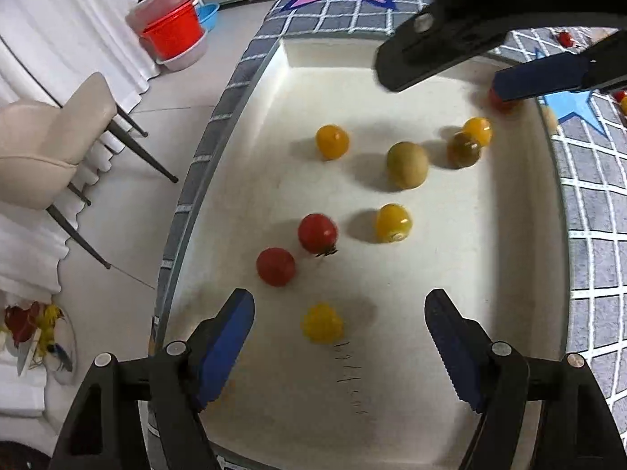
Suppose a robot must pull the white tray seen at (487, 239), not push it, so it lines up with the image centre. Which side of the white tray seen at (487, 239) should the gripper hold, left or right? left
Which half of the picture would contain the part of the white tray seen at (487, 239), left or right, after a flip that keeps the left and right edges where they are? right
